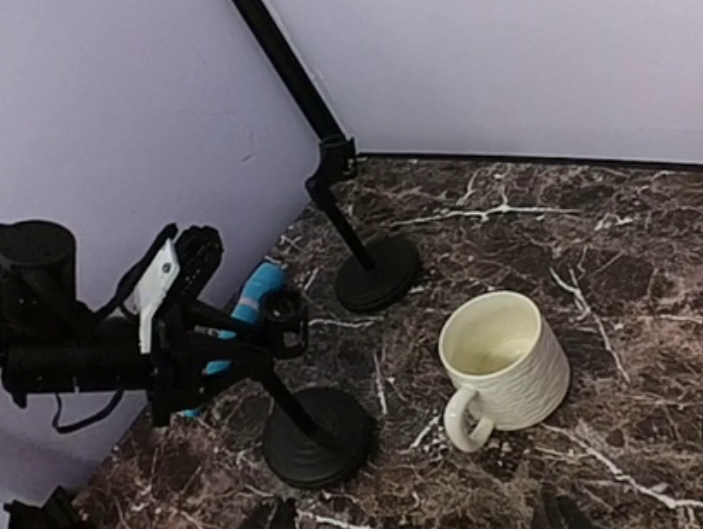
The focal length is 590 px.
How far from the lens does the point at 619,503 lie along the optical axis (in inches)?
15.79

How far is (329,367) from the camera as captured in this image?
2.203 ft

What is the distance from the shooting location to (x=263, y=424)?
0.66 m

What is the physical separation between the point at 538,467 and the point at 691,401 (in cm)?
14.0

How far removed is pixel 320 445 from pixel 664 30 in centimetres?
54.3

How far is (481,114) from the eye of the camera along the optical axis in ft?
2.55

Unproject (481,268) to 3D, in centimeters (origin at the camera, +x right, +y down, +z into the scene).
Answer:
(14.6, 0.5, 65.8)

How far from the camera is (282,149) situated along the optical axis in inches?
38.18

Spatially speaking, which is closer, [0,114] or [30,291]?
[30,291]

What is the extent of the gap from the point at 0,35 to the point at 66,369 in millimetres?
502

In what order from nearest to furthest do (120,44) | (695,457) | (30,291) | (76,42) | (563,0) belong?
(30,291) < (695,457) < (563,0) < (76,42) < (120,44)

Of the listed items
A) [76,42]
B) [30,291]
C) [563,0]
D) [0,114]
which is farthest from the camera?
[76,42]

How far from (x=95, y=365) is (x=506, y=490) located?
33.7 cm

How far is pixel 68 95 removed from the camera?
711 millimetres

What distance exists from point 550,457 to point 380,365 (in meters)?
0.22

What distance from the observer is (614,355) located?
0.49 metres

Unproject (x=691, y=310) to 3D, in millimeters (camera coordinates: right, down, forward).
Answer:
(309, 46, 478)

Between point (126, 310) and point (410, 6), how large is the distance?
50.9 centimetres

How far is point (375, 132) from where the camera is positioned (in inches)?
37.62

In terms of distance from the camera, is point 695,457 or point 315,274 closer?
point 695,457

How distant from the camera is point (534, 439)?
0.48 metres

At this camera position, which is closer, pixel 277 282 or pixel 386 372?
pixel 386 372

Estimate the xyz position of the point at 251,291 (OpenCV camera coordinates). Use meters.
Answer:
(-0.134, 0.036, 0.785)
